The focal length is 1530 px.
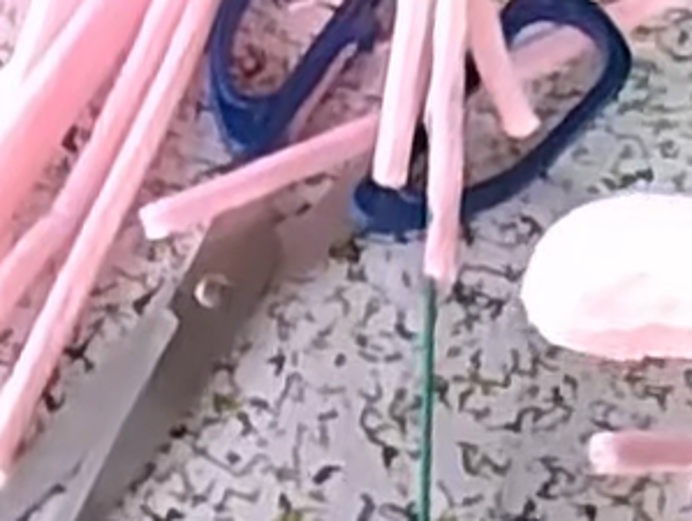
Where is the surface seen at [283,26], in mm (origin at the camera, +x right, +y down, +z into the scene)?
(-14, -54, 361)

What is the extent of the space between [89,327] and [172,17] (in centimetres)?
7.7

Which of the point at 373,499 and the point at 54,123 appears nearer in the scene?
the point at 373,499

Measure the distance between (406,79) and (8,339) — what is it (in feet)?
0.32

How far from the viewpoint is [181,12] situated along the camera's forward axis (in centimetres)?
35.3

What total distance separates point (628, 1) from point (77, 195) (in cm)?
13.6

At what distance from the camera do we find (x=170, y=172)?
13.40 inches

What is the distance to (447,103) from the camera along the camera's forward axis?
31.7 cm

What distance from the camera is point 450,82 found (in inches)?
12.51

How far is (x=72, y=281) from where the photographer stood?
32.3 cm

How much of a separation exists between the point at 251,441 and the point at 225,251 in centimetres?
4.2

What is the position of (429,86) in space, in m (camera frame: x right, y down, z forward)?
(0.017, -0.036, 0.320)

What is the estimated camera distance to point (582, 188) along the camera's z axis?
340mm

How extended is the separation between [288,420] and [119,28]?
100mm

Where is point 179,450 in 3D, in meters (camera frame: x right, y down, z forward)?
(-0.034, 0.038, 0.310)

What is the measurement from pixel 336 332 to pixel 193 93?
0.219ft

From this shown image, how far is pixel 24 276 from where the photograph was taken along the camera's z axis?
323 millimetres

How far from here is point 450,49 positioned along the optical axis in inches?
12.64

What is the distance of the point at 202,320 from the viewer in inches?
12.64
